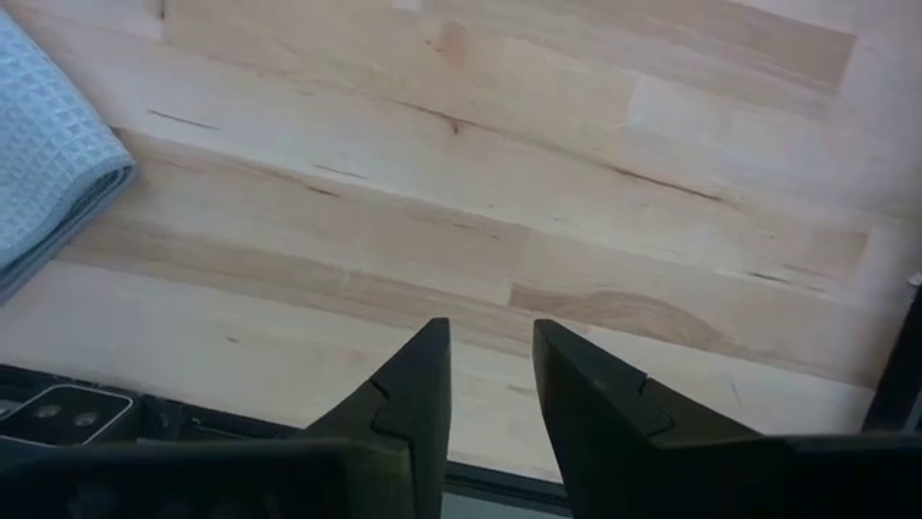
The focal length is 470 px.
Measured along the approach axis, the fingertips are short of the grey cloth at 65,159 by 0.121 metres.
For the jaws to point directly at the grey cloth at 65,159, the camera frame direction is up.
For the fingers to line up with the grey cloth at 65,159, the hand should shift 0.193 metres to the left.
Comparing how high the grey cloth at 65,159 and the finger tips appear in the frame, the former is higher.
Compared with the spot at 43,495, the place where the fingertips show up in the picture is higher.
